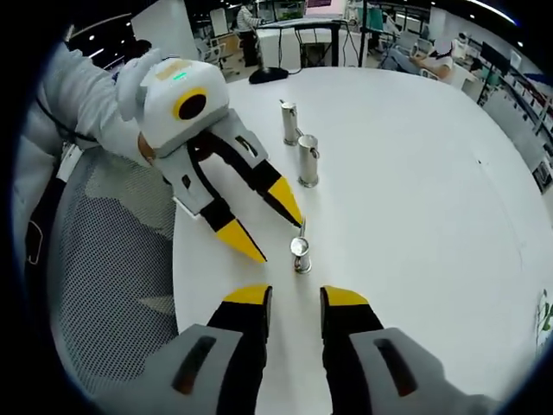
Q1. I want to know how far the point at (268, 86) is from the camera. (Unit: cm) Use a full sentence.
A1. The camera sees the point at (268, 86) at a depth of 38.9cm.

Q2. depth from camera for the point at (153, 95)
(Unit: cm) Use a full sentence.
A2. The point at (153, 95) is at a depth of 6.9cm.

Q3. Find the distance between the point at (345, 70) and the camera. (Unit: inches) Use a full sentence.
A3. Relative to the camera, the point at (345, 70) sits at a depth of 17.1in.

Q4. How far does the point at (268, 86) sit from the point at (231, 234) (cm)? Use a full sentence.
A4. A string stretched from the point at (231, 234) to the point at (268, 86) would measure 41.4cm.

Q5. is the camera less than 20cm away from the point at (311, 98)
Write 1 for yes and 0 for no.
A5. 0

